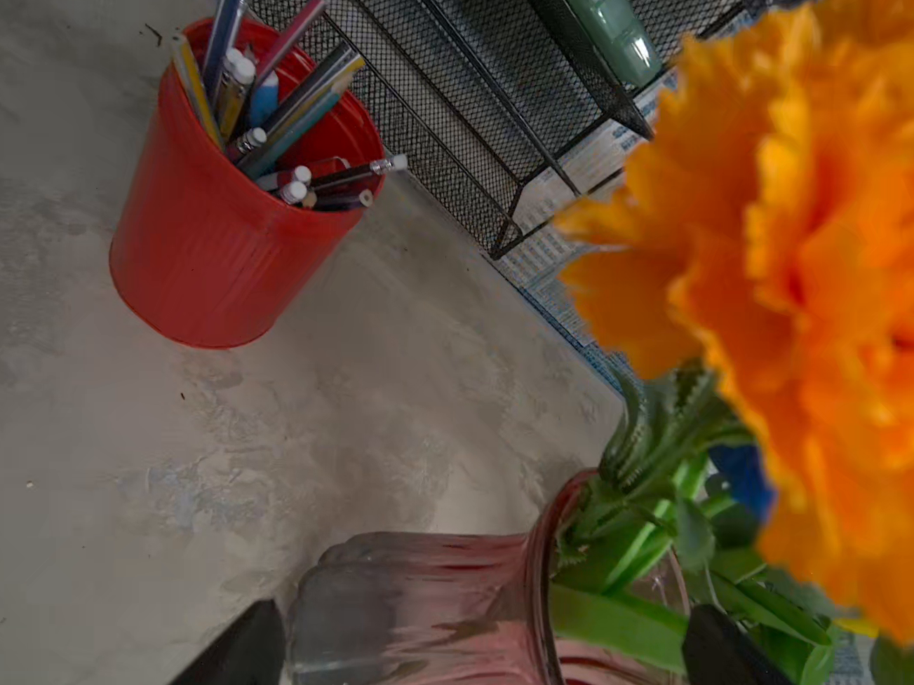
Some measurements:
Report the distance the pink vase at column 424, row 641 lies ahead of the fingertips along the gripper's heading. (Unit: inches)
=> 2.6 inches.
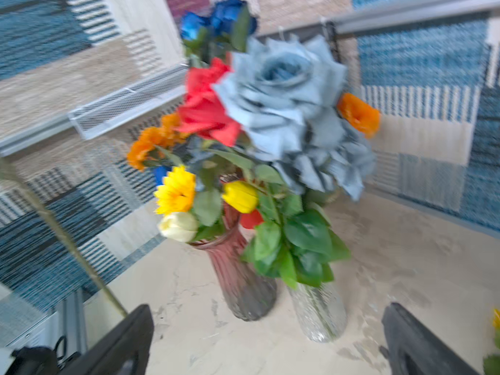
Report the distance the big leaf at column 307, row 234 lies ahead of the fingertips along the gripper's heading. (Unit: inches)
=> 6.3 inches.
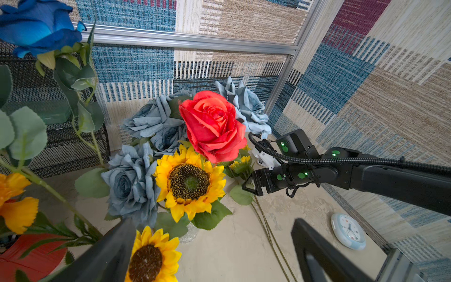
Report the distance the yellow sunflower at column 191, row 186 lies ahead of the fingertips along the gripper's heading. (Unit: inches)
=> 3.5 inches.
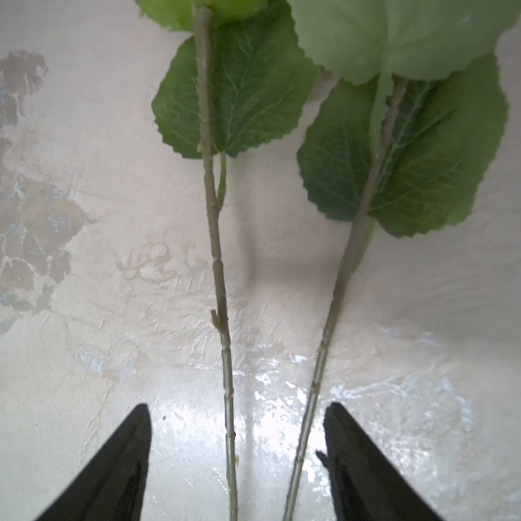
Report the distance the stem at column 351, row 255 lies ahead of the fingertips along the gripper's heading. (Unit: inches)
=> 2.0 inches.
